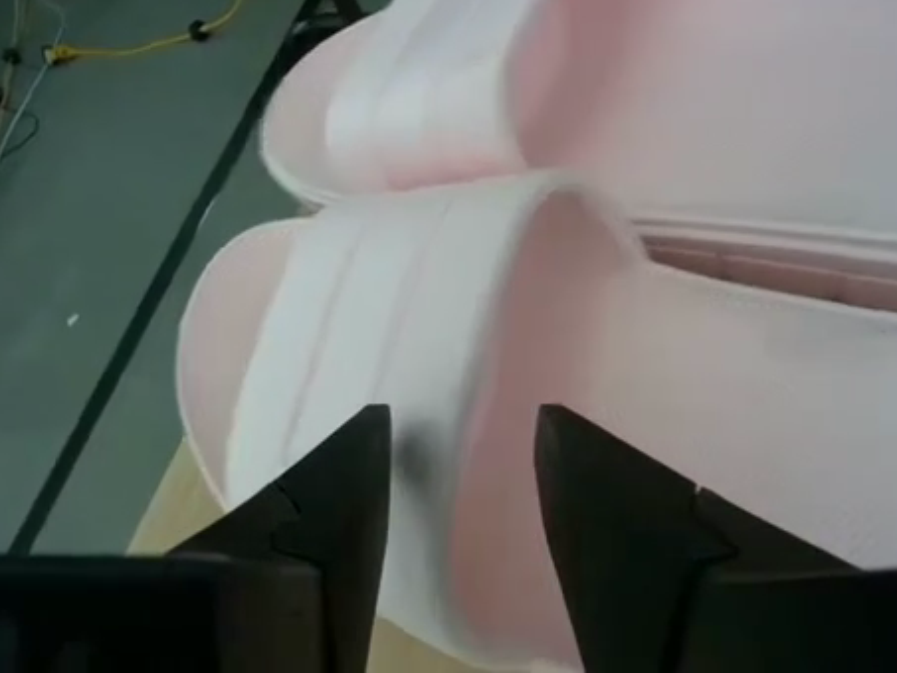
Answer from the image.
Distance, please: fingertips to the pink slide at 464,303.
Around 0.9 inches
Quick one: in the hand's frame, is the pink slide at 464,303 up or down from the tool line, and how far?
Up by 0.8 inches
